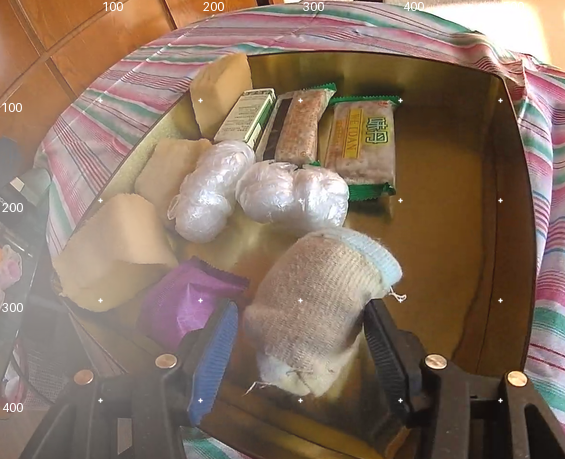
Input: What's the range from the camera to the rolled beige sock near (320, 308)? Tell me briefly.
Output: Looks like 96 mm.
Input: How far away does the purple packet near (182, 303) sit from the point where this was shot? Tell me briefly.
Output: About 142 mm.
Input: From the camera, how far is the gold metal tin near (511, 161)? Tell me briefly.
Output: That's 139 mm.
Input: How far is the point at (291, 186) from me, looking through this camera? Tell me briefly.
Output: It's about 168 mm away.
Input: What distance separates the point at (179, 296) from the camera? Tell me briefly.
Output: Roughly 145 mm.
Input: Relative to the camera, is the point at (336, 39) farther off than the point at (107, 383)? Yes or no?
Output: Yes.
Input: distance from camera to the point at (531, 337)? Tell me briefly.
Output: 116 mm from the camera.
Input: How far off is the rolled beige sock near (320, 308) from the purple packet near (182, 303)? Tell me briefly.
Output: My estimate is 80 mm.
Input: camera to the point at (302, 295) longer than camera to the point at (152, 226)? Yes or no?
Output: No.
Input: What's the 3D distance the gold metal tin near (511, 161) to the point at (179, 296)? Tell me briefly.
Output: I'd say 213 mm.
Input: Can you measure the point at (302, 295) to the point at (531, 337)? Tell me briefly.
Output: roughly 145 mm
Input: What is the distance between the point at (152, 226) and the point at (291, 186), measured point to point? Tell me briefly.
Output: ~91 mm
